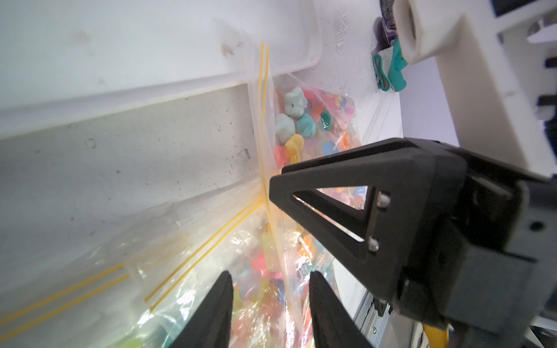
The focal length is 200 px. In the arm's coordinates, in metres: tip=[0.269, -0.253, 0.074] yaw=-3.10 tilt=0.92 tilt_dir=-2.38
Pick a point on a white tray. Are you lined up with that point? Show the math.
White tray: at (101, 57)
Spot straight below the gripper: (217, 255)
Offset right in the image ≈ -0.066 m
Offset up in the image ≈ 0.099 m
Image right, in the arm's axes = (cos(yaw), sin(yaw)) = (cos(-3.10), sin(-3.10)) = (-0.999, -0.042)
Image up, in the arm's axes = (-sin(yaw), cos(yaw)) = (0.042, -0.999)
Move = offset right × image right + offset up × image up = -0.066 × (-0.999, -0.042) + 0.099 × (0.042, -0.999) = (0.070, -0.096) m
Target = tip + move = (0.269, -0.253) + (0.070, -0.096) = (0.339, -0.349) m
Length of the move = √(0.070² + (-0.096)²) = 0.119 m
Lined up (within 0.02 m)? 0.119 ≥ 0.02, so no
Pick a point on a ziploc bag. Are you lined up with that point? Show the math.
Ziploc bag: at (304, 125)
Spot straight below the gripper: (217, 255)
Offset right in the image ≈ 0.077 m
Offset up in the image ≈ 0.098 m
Image right, in the arm's axes = (cos(yaw), sin(yaw)) = (cos(-3.10), sin(-3.10)) = (-0.999, -0.042)
Image up, in the arm's axes = (-sin(yaw), cos(yaw)) = (0.042, -0.999)
Move = offset right × image right + offset up × image up = 0.077 × (-0.999, -0.042) + 0.098 × (0.042, -0.999) = (-0.073, -0.101) m
Target = tip + move = (0.269, -0.253) + (-0.073, -0.101) = (0.196, -0.354) m
Length of the move = √((-0.073)² + (-0.101)²) = 0.125 m
Lined up (within 0.02 m)? 0.125 ≥ 0.02, so no
